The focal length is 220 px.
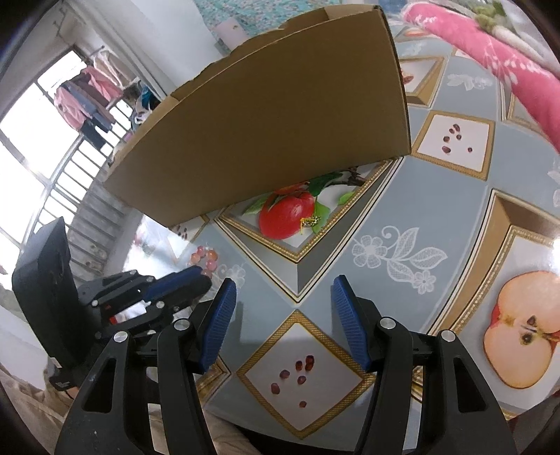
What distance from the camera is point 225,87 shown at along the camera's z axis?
99 millimetres

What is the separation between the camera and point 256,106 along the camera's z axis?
0.11m

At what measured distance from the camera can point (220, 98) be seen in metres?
0.10

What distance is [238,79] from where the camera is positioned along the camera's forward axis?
0.10m

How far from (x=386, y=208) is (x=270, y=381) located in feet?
0.44

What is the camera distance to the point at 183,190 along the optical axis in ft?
0.61

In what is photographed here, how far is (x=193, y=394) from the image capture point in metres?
0.05

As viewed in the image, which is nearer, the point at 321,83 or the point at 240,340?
the point at 321,83

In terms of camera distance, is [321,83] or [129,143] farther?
[129,143]

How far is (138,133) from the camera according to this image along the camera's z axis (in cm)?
22.7

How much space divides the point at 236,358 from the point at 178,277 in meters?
0.08

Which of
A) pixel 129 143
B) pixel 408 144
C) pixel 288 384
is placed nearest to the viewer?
pixel 288 384

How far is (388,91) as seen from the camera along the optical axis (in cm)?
9.7

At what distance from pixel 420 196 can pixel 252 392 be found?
17.1 cm

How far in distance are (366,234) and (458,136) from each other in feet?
0.38

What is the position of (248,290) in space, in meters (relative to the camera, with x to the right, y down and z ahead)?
(-0.028, 0.045, 0.153)

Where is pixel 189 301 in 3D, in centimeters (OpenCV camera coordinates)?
(-7.7, 5.8, 15.3)
